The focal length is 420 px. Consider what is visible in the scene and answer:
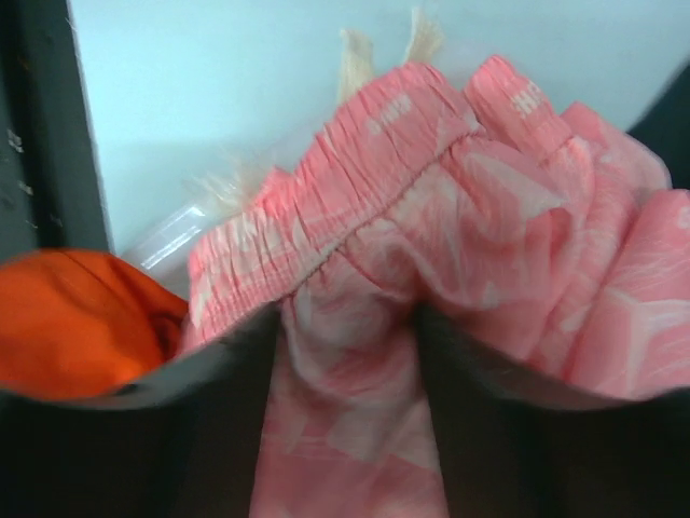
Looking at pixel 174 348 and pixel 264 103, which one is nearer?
pixel 174 348

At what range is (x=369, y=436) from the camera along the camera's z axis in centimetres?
12.8

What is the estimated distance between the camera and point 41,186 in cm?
25.6

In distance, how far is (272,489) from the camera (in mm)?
125

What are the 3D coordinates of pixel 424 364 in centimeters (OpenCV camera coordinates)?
(2.4, 3.3, 13.5)

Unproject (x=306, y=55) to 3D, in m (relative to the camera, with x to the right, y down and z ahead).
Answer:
(-0.027, -0.127, 0.259)

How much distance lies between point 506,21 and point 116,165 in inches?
10.42

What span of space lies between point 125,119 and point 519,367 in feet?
0.861

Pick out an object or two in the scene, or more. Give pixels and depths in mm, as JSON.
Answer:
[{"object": "shorts", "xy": [356, 356], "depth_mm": 129}]

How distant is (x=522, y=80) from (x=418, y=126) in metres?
0.052

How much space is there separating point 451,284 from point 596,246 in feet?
0.202

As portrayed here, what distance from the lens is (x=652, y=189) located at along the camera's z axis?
156mm

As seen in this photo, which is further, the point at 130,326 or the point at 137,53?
the point at 137,53

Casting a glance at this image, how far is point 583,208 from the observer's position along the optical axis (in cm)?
14.7

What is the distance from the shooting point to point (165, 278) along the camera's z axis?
0.574ft

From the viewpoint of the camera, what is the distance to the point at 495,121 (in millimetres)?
154

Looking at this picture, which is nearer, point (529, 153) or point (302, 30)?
point (529, 153)

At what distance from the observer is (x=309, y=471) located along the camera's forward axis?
0.127 m
